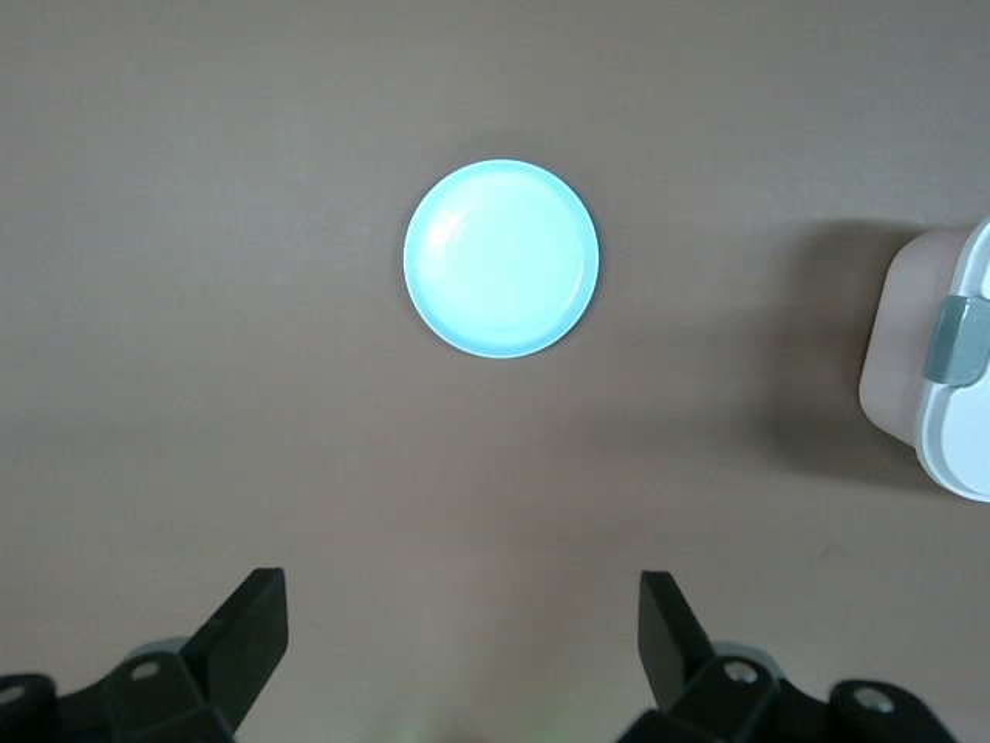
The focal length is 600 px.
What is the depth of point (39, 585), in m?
0.66
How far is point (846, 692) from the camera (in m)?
0.10
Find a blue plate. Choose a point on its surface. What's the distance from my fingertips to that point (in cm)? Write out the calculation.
Where the fingertips would meet: at (462, 605), depth ~ 16.4 cm
Blue plate: at (500, 239), depth ~ 57.3 cm
Forward = object depth - fingertip depth = 57.3 - 16.4 = 40.9 cm
Right of the fingertips ~ 1.1 cm
Down from the fingertips ~ -19.5 cm
Distance = sqrt(forward**2 + right**2 + down**2) = sqrt(40.9**2 + 1.1**2 + (-19.5)**2) = 45.3 cm
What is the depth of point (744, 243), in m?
0.57
